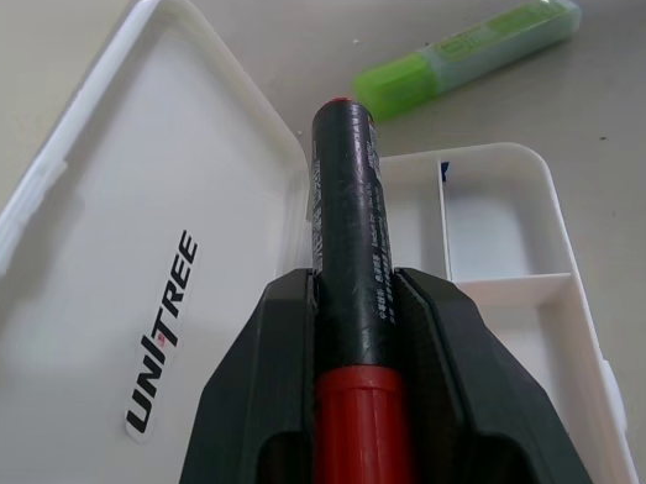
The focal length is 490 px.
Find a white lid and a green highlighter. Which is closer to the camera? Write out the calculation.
White lid: at (169, 153), depth ≈ 14.5 cm
Green highlighter: at (392, 88), depth ≈ 22.3 cm
Comparison: 14.5 < 22.3
Answer: white lid
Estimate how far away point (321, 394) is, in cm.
7.5
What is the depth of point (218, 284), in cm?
15.4
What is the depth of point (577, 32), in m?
0.23
